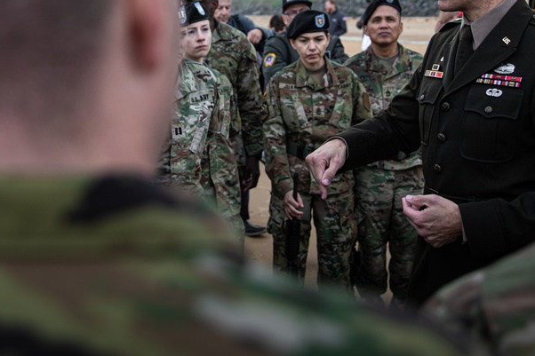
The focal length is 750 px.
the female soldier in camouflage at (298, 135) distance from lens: 399.7 centimeters
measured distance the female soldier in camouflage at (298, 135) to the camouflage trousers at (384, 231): 70.0 centimeters
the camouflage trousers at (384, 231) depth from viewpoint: 403.5 centimeters
